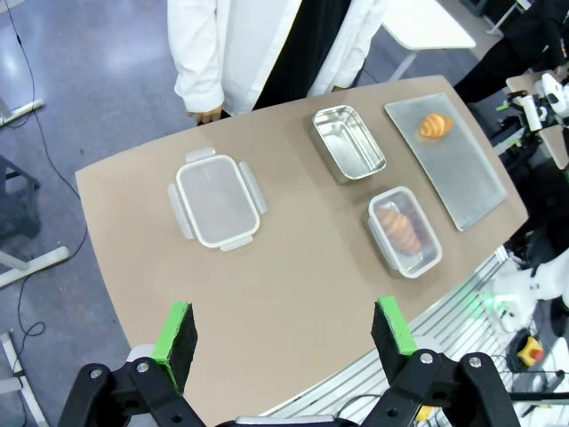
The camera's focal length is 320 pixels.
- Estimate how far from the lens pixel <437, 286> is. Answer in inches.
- Approx. 27.8 inches
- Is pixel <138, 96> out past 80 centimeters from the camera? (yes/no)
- Yes
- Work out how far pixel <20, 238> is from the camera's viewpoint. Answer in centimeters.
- Approx. 124.2 centimeters
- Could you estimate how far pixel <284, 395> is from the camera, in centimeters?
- Approx. 54.3 centimeters
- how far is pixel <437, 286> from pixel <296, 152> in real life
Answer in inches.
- Approx. 18.3 inches
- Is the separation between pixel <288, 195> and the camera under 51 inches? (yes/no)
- Yes
